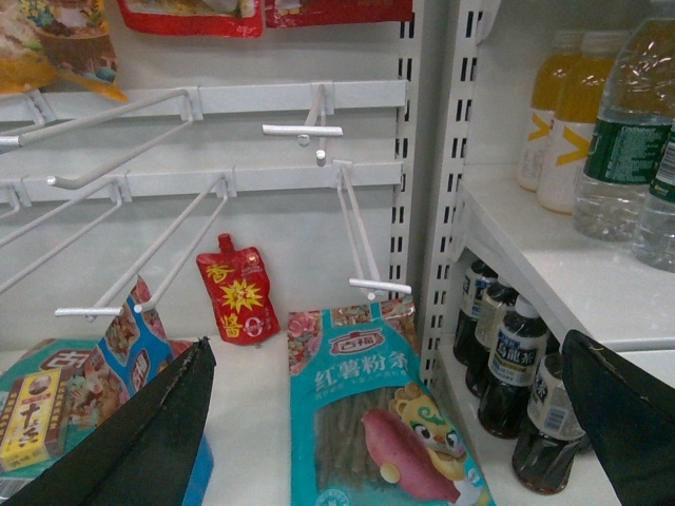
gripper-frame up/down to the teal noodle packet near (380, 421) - Down 31.5 cm.
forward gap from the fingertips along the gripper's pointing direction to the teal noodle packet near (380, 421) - 23.9 cm.
